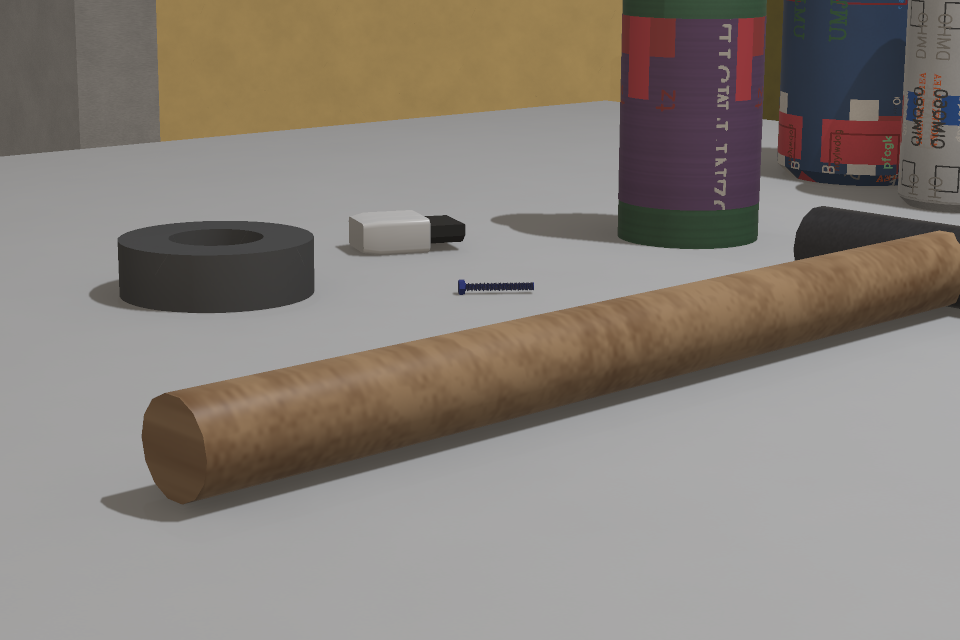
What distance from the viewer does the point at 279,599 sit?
14.21 inches

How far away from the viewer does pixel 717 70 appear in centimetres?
70.7

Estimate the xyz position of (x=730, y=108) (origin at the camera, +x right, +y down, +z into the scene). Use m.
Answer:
(0.095, -0.080, 0.712)

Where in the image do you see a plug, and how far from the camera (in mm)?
(401, 232), 704 mm

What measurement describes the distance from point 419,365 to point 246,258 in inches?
6.73

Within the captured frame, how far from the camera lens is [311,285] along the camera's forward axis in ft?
2.077

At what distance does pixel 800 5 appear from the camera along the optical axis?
0.877m

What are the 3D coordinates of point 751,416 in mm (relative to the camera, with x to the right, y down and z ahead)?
(71, 25, 490)

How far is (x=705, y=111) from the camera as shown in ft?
2.327

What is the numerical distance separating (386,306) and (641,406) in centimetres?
14.3

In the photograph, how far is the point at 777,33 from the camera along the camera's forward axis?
2317 millimetres

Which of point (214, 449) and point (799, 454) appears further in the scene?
point (799, 454)

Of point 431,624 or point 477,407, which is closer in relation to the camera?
point 431,624

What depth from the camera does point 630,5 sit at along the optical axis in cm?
71.7

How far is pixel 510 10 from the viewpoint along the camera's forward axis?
3532 mm

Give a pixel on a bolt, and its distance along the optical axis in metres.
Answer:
(493, 286), 0.637 metres

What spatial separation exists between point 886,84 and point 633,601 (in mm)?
552

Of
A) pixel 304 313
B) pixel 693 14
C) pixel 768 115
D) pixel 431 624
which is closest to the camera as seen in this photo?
pixel 431 624

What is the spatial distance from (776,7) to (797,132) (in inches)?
57.85
